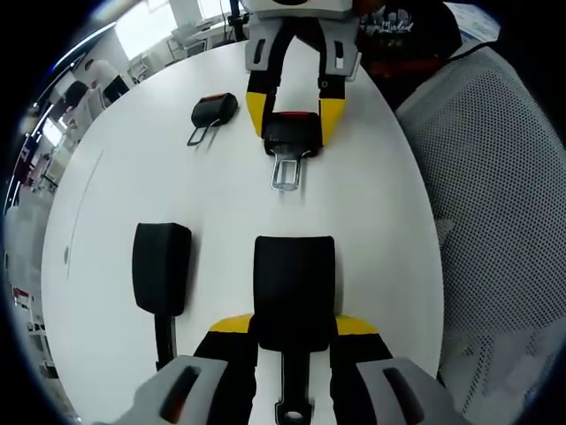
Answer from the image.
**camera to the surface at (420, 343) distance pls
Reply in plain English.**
The surface at (420, 343) is at a depth of 0.106 m.

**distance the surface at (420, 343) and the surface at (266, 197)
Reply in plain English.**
In the real scene, the surface at (420, 343) and the surface at (266, 197) are separated by 0.184 m, point to point.

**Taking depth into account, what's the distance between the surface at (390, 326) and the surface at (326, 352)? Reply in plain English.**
As the crow flies, the surface at (390, 326) to the surface at (326, 352) is 0.053 m.

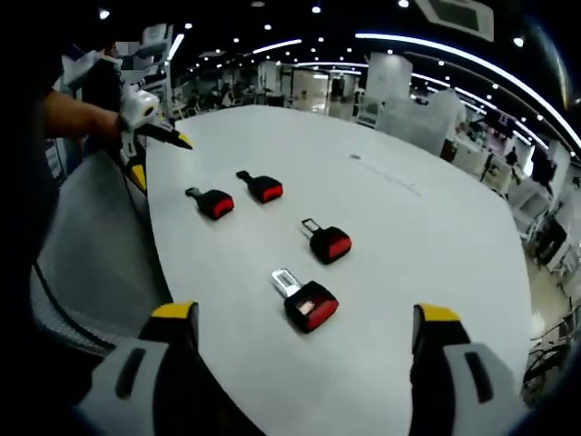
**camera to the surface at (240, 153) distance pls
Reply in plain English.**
The surface at (240, 153) is at a depth of 0.571 m.

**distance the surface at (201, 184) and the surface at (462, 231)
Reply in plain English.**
In the real scene, the surface at (201, 184) and the surface at (462, 231) are separated by 0.647 m, point to point.

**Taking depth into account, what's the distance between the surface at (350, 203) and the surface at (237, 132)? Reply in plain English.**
As the crow flies, the surface at (350, 203) to the surface at (237, 132) is 0.677 m.

